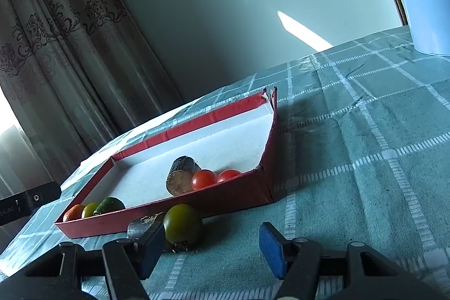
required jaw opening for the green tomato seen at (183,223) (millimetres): 32
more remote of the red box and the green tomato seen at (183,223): red box
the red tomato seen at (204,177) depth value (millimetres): 255
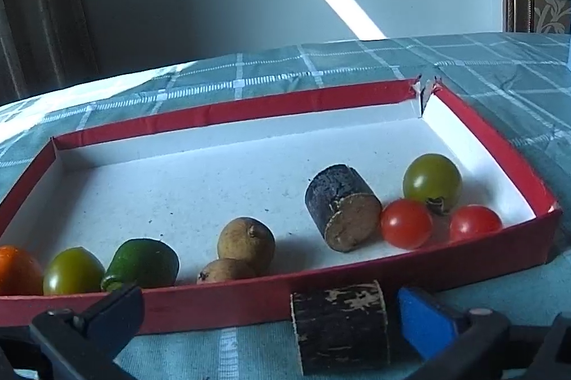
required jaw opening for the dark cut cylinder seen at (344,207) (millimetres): 33
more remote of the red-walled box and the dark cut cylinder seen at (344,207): red-walled box
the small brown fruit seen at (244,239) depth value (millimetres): 195
